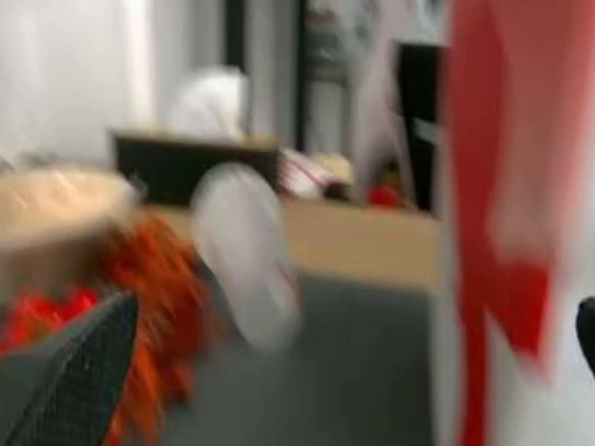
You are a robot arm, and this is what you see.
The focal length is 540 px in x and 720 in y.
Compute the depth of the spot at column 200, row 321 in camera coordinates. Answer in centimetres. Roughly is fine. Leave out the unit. 49
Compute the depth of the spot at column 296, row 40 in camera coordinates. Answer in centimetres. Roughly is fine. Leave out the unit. 140
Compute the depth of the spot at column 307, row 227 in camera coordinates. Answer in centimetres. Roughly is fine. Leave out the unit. 74
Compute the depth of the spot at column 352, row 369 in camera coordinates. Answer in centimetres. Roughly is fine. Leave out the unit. 46
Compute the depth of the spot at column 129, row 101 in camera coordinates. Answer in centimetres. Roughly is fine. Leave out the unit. 83
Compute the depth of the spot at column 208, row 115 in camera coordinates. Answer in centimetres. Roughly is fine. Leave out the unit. 78
